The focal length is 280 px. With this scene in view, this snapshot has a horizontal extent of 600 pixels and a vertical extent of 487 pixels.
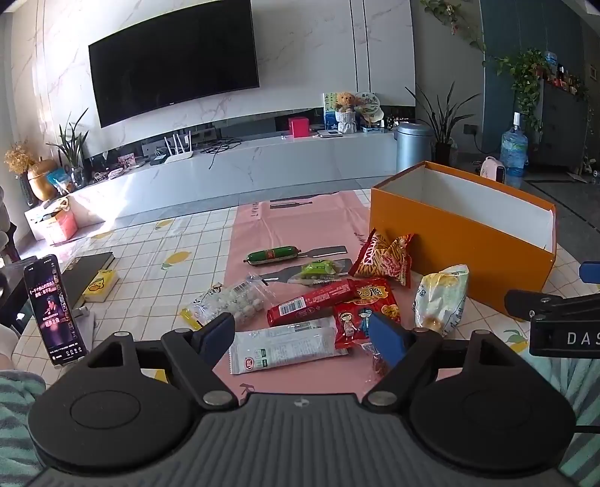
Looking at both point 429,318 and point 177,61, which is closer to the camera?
point 429,318

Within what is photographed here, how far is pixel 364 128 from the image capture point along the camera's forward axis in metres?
1.787

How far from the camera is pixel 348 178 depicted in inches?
73.04

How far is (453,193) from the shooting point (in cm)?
49.9

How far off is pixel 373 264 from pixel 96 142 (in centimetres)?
228.2

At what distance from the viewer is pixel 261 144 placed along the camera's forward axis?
1701mm

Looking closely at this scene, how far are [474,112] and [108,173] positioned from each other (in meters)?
3.049

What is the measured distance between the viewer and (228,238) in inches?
21.29

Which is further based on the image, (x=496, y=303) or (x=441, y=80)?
(x=441, y=80)

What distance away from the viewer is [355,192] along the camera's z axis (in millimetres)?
675

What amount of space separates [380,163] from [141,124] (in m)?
1.751

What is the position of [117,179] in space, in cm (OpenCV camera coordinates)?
(-127.2, -49.7, 159.1)

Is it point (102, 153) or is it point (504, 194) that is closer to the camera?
point (504, 194)

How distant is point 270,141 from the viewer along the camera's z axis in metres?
1.757

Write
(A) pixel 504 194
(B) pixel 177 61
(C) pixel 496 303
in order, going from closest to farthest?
(C) pixel 496 303 → (A) pixel 504 194 → (B) pixel 177 61

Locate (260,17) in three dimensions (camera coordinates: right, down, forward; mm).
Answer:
(-268, -1552, 1355)

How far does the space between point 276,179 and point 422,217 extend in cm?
153.1

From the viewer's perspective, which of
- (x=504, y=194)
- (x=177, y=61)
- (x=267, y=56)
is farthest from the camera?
(x=267, y=56)

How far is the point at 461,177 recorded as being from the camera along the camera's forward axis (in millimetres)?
473

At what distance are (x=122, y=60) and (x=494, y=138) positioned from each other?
3133 mm

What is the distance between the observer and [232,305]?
356 mm

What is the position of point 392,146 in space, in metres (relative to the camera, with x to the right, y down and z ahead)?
(0.635, -0.717, 1.755)

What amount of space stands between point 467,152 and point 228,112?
6.701ft
